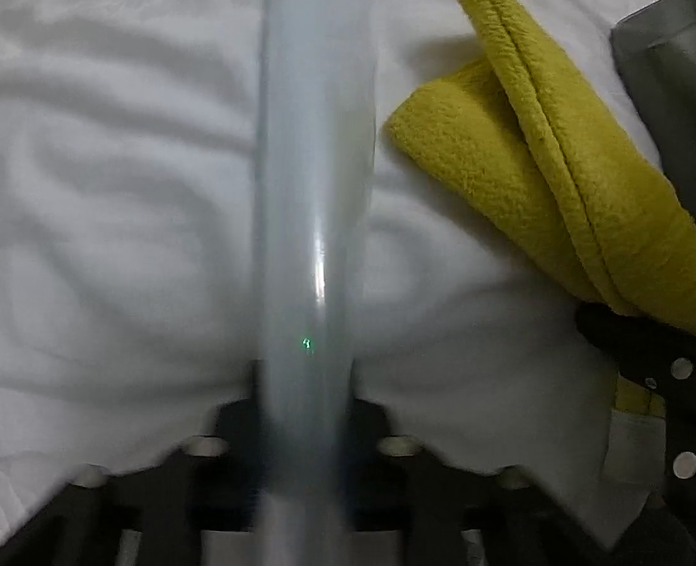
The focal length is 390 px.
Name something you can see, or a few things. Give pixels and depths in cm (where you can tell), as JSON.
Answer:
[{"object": "clear plastic bag", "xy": [314, 202]}, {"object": "white bedsheet", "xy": [43, 152], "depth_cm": 10.0}, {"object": "cloth", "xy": [567, 171], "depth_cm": 7.9}]

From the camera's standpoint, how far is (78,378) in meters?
0.093

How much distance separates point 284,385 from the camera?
0.091 metres

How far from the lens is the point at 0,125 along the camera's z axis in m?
0.100

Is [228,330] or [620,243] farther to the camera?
[228,330]

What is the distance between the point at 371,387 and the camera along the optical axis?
9.7cm

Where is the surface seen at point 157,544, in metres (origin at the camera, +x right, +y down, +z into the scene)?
(-0.030, 0.044, 0.048)

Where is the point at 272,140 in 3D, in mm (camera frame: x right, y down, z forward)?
(-20, -39, 99)

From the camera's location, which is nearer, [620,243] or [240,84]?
[620,243]

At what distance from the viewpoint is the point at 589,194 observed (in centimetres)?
7.7

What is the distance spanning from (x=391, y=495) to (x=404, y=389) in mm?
32

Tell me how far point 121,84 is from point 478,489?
154mm

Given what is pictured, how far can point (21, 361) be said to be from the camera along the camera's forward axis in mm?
92

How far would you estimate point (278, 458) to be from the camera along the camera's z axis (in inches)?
3.48

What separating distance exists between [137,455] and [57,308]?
5.2 centimetres

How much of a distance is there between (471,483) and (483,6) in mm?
112

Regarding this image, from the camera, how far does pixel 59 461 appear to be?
0.089 m
